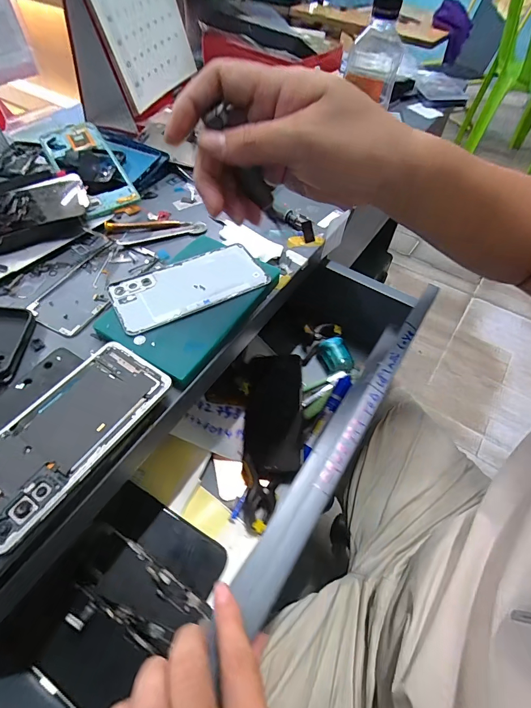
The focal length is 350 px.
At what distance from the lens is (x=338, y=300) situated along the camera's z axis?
1.674 feet

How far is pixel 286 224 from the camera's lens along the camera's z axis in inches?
17.91

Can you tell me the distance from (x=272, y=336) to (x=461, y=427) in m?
0.82

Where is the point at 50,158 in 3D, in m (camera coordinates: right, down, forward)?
(-0.284, -0.258, 0.468)

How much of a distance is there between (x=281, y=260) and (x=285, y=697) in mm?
451

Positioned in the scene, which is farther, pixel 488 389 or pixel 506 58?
pixel 506 58

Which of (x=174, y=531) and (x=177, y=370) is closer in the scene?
(x=177, y=370)

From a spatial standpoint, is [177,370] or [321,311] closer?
[177,370]

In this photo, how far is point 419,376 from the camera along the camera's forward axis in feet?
3.82

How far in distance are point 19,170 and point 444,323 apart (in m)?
1.30

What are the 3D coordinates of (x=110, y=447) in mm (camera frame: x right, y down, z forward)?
(-113, 68, 259)

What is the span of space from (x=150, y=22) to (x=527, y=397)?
133.9cm

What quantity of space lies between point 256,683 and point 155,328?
10.47 inches

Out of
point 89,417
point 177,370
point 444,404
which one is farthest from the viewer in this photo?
point 444,404

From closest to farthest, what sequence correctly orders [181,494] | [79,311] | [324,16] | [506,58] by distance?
1. [79,311]
2. [181,494]
3. [324,16]
4. [506,58]

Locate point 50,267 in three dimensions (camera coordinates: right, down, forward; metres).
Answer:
(-0.238, -0.095, 0.391)

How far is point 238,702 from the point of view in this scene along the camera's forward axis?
0.20m

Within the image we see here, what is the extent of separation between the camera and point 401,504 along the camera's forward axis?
47.7 cm

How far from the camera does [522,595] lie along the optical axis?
0.23 meters

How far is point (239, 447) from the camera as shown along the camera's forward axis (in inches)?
17.57

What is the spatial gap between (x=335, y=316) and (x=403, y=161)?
31.0 centimetres

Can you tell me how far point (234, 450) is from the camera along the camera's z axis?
44.2 centimetres

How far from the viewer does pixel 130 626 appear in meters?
0.30
